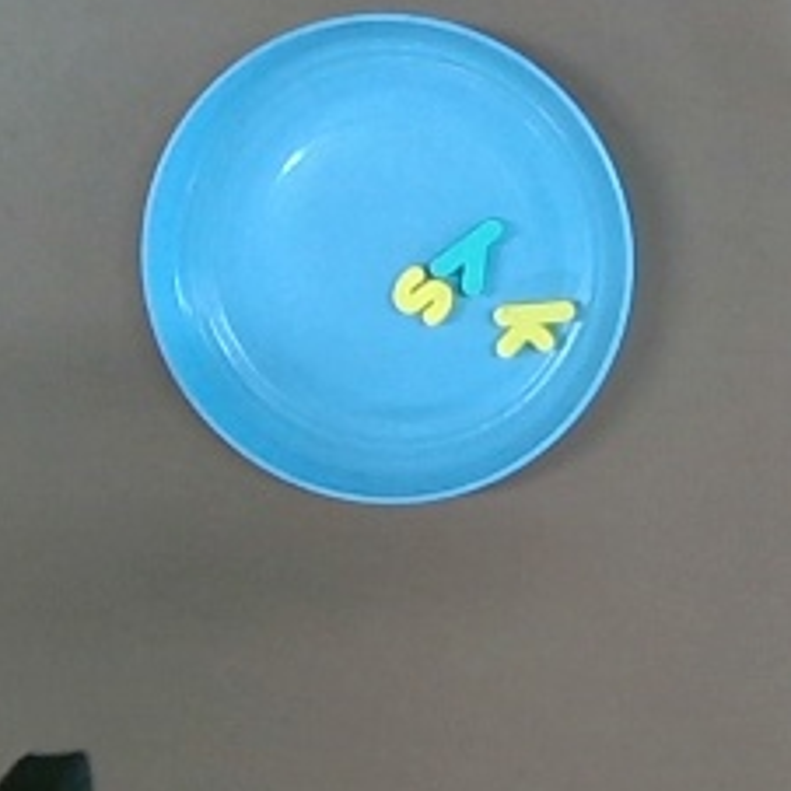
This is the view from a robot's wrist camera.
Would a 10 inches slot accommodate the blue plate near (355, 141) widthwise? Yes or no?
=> Yes.
